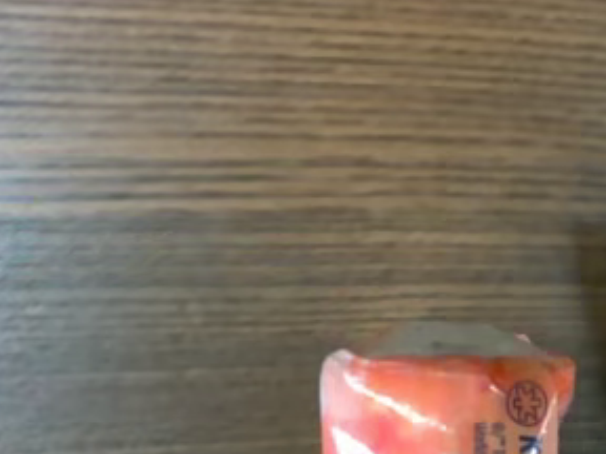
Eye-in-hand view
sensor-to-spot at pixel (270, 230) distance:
142 millimeters
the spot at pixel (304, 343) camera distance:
141 millimeters
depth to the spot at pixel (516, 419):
62 millimeters
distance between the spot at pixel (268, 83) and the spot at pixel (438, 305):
57 millimeters
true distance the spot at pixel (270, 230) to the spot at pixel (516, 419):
86 millimeters
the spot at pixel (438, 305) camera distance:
141 millimeters
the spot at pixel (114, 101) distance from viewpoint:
144 millimeters
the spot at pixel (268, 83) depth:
144 millimeters
